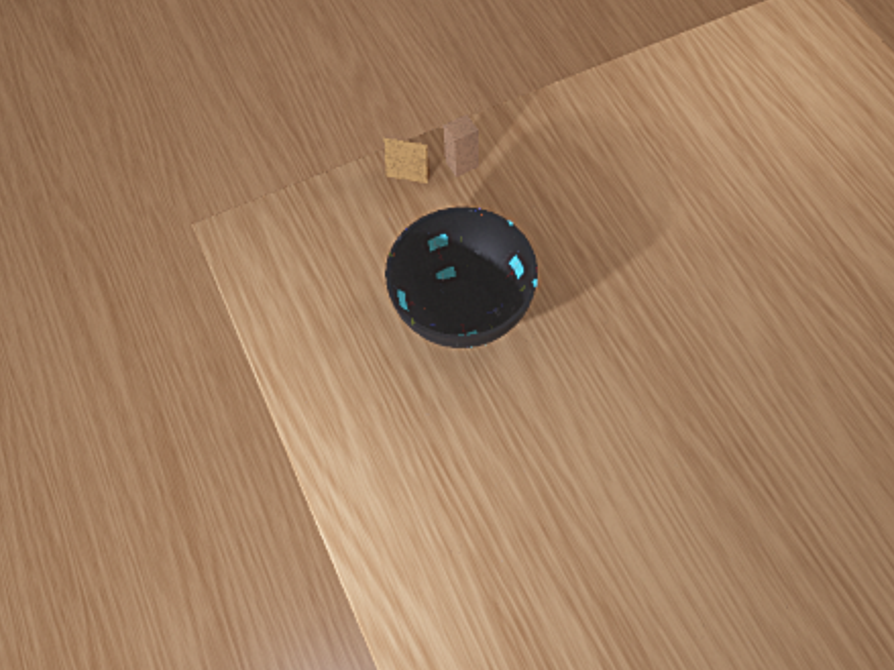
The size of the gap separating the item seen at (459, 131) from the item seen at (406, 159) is 25 millimeters.
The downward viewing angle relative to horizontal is 64 degrees.
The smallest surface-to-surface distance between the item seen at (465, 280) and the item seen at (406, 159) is 108 millimeters.
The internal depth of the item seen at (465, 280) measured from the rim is 78 millimeters.
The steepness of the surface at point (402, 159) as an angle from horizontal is 76 degrees.
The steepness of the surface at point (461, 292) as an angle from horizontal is 1 degree.
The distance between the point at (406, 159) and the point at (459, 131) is 76 millimeters.
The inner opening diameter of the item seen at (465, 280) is 149 millimeters.
